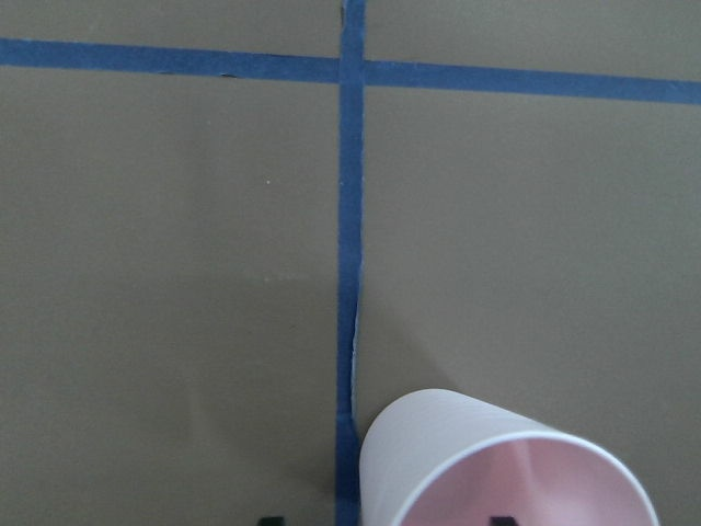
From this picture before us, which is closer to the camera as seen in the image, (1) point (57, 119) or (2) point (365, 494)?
(2) point (365, 494)

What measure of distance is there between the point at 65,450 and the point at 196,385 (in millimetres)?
53

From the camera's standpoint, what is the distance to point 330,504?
205mm

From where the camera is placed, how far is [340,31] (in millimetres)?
204

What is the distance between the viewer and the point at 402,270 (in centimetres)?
20.9

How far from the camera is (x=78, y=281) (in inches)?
7.54

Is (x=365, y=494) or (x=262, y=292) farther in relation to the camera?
(x=262, y=292)

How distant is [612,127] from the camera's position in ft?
0.725

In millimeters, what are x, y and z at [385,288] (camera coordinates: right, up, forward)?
(14, -9, 208)

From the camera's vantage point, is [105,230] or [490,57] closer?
[105,230]

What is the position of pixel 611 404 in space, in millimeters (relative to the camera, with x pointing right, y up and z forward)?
(114, -61, 222)

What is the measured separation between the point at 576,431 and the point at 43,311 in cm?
22.1

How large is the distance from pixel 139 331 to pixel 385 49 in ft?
0.485

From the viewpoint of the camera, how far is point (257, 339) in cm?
20.1

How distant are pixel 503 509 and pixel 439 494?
0.090 feet

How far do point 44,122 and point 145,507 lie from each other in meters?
0.151

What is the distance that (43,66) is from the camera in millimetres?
189

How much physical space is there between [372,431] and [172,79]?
0.156m

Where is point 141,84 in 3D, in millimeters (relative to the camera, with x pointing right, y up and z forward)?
(-80, 69, 194)

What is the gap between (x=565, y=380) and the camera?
0.718 feet

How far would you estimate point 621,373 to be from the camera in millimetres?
222
